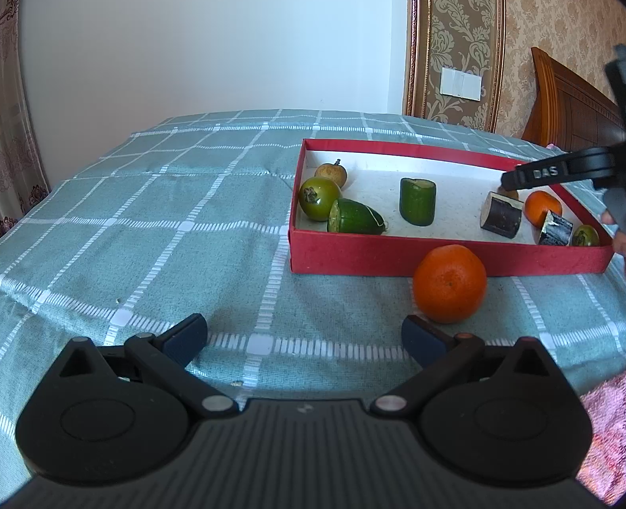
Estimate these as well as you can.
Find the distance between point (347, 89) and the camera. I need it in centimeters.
79.0 centimeters
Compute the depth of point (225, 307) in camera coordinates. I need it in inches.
6.5 inches
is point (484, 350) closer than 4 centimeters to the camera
no
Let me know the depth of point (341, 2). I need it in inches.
24.4 inches
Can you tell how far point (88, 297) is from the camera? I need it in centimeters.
16.1 centimeters
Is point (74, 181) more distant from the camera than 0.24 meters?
yes
